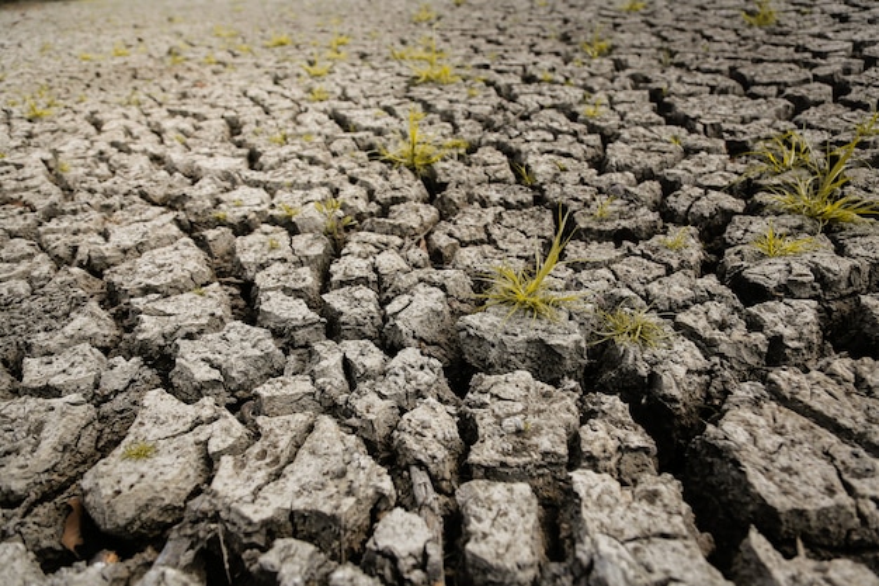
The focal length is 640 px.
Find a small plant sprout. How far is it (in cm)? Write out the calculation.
Pixel: (531, 284)
Endpoints: (482, 308), (569, 239)
Apparent size = √((569 - 482)² + (308 - 239)²) = 111 px
Real size ≈ 9.5 cm
Distance from the camera = focal length · real size / apparent size = 640 · 9.5 / 111 = 54.8 cm
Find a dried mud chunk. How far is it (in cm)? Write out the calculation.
Pixel: (159, 464)
Endpoints: (97, 523), (219, 406)
Apparent size = √((219 - 97)² + (523 - 406)²) = 169 px
Real size ≈ 11.5 cm
Distance from the camera = focal length · real size / apparent size = 640 · 11.5 / 169 = 43.6 cm
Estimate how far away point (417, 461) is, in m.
0.435
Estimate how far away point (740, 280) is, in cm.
56.1
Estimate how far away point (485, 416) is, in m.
0.462
